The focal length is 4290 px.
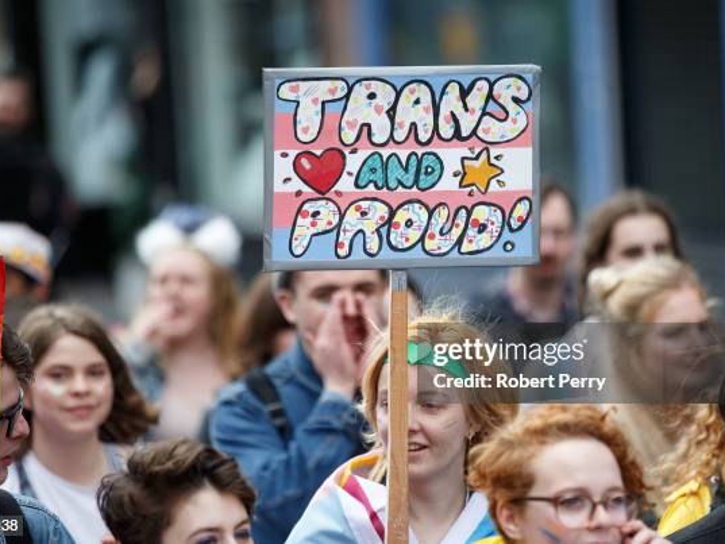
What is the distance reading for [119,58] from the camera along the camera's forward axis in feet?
120

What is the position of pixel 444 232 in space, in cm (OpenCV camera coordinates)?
(19, -9, 970)

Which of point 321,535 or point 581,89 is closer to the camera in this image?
point 321,535

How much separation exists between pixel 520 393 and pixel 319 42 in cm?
2271

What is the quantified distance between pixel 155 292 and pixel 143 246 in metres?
0.64

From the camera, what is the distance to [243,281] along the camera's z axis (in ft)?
110

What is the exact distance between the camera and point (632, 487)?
9.06 meters

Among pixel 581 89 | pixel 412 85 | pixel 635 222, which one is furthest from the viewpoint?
pixel 581 89

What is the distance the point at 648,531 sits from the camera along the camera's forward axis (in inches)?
346

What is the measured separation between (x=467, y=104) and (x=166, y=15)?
2653 centimetres

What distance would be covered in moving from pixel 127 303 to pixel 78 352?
22412 mm

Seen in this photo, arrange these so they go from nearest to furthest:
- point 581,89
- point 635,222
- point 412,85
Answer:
point 412,85, point 635,222, point 581,89

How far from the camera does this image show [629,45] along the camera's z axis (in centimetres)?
2668

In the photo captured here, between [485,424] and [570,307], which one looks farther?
[570,307]

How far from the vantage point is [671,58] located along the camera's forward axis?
26259 mm

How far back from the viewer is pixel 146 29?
3609 centimetres

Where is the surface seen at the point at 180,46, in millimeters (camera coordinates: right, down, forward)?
(-1526, -1888, 35900)

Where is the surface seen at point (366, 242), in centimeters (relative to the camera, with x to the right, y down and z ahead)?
(1, -7, 970)

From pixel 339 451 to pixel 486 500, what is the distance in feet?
8.32

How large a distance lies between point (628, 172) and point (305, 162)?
17.3 m

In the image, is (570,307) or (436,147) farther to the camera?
(570,307)

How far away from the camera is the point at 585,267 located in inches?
615

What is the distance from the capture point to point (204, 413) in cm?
1393
